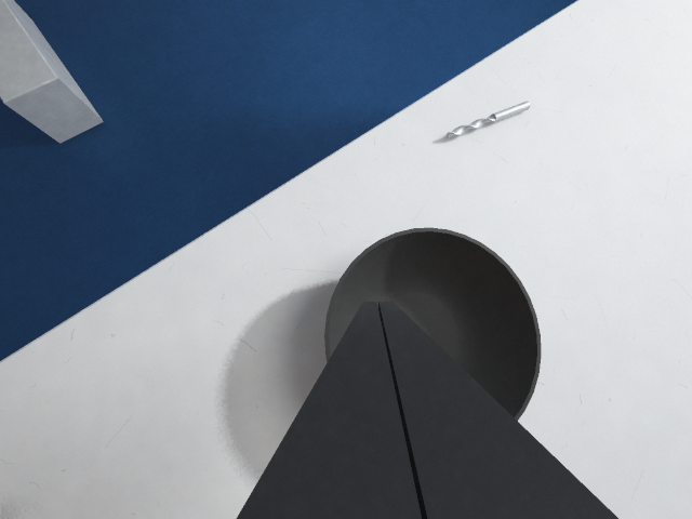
What's the spacing between the jaw tips and the drill bit? No need to be exact.
26 cm
What's the spacing between the jaw tips and the bowl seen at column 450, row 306? No need to be exact.
14 cm
What's the spacing between the jaw tips and point column 387, row 181? No need to be exact.
17 cm
What's the spacing between the jaw tips and point column 35, row 359? No need to be exact.
25 cm
What's the spacing between the jaw tips and point column 661, row 279? No need to be exact.
33 cm
